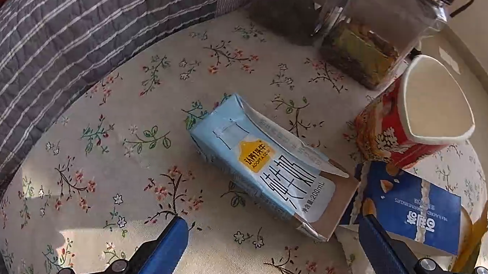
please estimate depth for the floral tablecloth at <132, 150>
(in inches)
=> about 6.3 in
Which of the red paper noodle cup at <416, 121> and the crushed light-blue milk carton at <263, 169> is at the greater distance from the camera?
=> the red paper noodle cup
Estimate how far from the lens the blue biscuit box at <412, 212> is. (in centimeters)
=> about 13.7 cm
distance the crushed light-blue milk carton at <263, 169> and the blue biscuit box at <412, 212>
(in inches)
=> about 4.5 in
